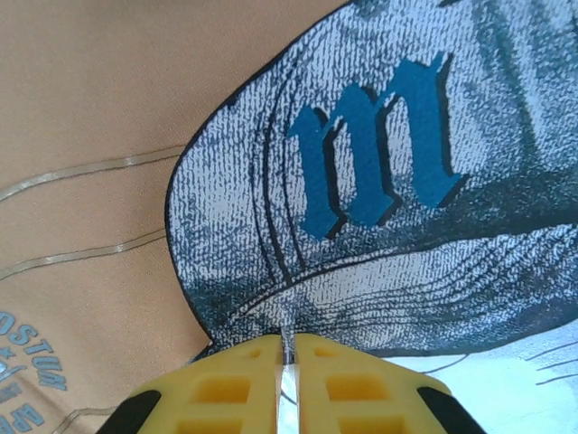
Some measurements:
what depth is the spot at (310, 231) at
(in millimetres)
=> 86mm
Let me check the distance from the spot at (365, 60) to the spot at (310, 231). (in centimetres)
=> 4.0cm
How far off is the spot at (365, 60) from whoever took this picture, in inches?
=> 2.9in
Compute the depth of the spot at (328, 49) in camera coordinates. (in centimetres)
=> 7.1cm
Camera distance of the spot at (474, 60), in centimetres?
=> 7.3cm
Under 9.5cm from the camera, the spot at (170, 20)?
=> yes
